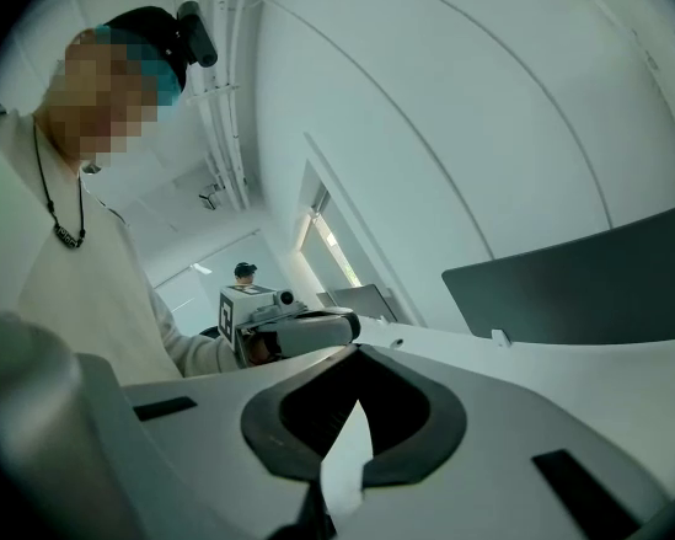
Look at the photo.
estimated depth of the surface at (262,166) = 199.4cm
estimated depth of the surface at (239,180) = 218.0cm
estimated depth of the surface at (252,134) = 172.3cm
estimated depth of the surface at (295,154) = 105.0cm
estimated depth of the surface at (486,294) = 35.7cm
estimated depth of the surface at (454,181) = 39.6cm
